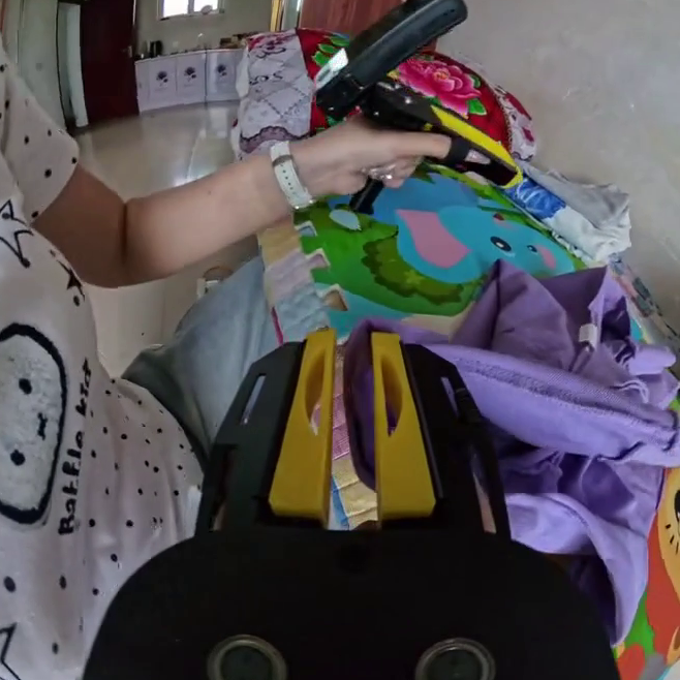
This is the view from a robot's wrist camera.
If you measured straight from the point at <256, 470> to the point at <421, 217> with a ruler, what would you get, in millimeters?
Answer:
584 millimeters
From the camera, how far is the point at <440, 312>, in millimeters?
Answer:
384 millimeters
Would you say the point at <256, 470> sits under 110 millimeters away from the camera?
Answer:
Yes
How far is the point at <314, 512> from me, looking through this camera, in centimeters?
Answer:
5.9 centimeters
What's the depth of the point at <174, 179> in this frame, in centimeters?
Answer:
167.8 centimeters
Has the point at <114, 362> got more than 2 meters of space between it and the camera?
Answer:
No
